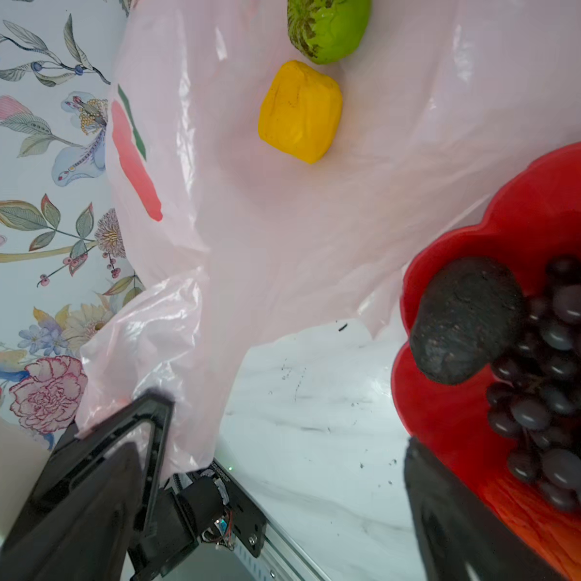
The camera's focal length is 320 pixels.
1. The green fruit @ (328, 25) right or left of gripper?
right
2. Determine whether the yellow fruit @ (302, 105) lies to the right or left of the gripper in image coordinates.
right
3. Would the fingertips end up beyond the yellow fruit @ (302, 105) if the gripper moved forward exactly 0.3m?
yes
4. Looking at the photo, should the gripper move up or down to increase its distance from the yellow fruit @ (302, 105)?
down
